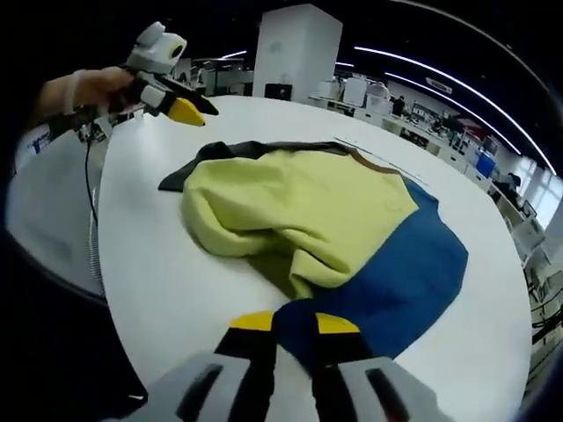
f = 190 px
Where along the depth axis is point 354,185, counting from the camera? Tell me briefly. Looks like 26.9 centimeters.
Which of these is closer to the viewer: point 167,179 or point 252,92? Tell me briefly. Point 167,179, I think.
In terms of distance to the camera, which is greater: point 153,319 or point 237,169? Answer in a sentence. It would be point 237,169.
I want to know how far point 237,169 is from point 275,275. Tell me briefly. Around 11.7 centimeters, point to point.
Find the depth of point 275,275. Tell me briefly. 14.7 centimeters or so.
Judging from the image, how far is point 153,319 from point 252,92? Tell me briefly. 366.6 centimeters or so.
